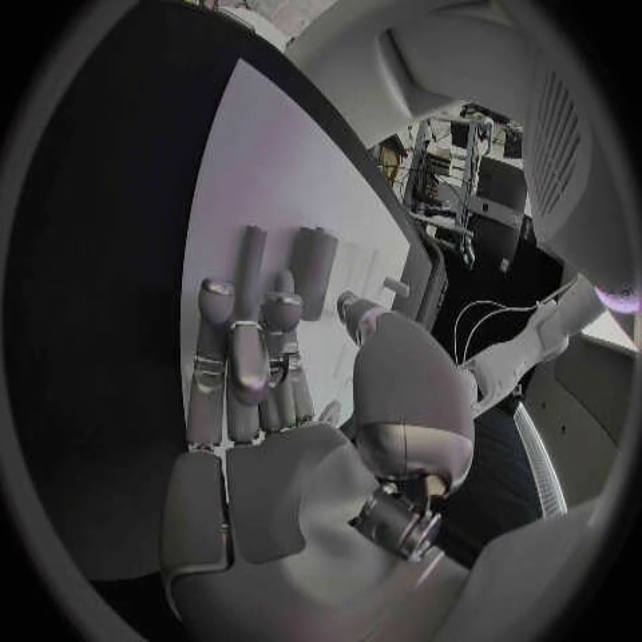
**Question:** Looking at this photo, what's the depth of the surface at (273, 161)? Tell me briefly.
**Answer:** 10.8 centimeters or so.

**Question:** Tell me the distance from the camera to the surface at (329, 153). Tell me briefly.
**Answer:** It's roughly 13.7 centimeters from the lens.

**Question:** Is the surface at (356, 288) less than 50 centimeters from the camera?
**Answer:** Yes.

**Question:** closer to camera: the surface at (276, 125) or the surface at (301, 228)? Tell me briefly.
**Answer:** The surface at (276, 125) is in front.

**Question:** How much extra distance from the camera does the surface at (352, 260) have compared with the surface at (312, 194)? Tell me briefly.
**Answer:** 6.9 centimeters.

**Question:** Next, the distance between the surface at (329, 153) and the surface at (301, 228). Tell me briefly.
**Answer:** That's roughly 6.4 centimeters.

